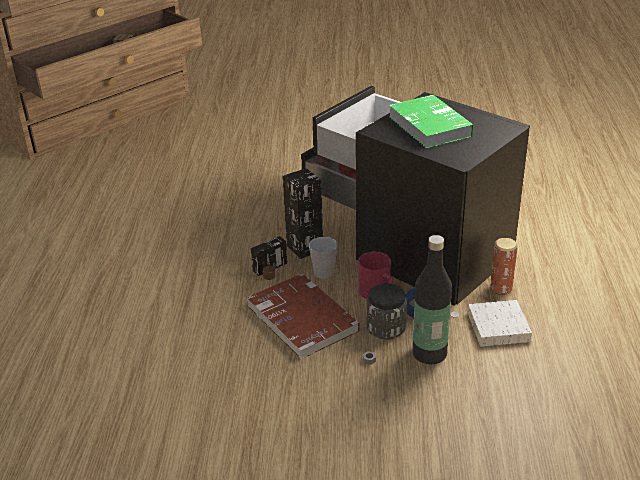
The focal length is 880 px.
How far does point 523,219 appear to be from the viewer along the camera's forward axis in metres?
2.351

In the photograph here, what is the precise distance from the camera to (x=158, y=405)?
181.5cm

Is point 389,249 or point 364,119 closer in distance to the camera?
point 389,249

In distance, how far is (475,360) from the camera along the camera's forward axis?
1901 mm

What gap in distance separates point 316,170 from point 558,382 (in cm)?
78.4

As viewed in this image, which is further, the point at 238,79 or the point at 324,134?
the point at 238,79

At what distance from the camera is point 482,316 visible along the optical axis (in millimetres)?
1980

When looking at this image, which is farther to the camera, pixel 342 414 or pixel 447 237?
pixel 447 237

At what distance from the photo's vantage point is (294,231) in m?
2.205

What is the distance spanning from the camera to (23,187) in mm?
2562

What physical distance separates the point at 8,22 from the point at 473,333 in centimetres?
154.7

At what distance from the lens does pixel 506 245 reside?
2.022 metres

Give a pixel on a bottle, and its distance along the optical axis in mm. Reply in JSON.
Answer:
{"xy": [432, 307], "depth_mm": 1806}

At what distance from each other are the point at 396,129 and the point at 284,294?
1.526 ft

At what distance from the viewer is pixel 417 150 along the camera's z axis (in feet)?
6.358

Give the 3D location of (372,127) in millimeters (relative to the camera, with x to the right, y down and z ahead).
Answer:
(122, -261, 2034)

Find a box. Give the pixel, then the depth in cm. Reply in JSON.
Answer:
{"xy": [499, 323], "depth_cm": 195.8}

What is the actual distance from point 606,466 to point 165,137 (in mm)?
1714

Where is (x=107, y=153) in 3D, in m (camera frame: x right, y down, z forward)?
(-0.658, -0.268, 2.719)
